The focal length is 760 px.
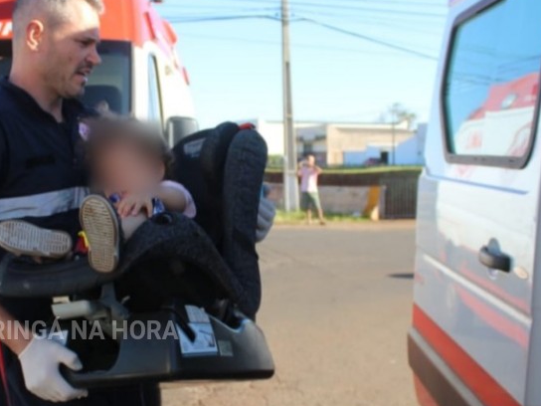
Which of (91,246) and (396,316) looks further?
(396,316)

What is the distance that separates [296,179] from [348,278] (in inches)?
483

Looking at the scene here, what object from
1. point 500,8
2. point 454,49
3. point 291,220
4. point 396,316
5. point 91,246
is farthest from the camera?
point 291,220

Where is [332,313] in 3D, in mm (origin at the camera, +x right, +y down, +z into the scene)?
(648, 1165, 8027)

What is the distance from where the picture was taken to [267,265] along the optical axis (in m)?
11.7

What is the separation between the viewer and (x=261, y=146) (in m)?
2.12

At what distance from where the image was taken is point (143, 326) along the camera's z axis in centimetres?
184

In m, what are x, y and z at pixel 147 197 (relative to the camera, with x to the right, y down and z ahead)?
(-0.31, -0.01, 1.94)

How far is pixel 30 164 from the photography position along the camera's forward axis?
2024 millimetres

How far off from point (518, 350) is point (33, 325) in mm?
1518

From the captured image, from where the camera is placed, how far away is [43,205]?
6.66ft

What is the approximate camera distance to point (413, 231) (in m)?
17.5

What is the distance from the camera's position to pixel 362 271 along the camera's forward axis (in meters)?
11.1

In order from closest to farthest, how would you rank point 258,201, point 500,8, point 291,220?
point 258,201 → point 500,8 → point 291,220

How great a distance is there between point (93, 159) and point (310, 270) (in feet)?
30.4

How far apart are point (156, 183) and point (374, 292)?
7541 millimetres

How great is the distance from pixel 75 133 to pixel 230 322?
2.28 feet

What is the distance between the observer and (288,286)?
9.74 m

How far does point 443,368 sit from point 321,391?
2.11 metres

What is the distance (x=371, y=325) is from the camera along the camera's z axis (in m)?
7.48

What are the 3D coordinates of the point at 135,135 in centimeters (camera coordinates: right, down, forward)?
(-36, -18, 206)

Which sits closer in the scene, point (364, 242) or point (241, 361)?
point (241, 361)

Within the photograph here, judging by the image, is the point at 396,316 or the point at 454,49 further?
the point at 396,316
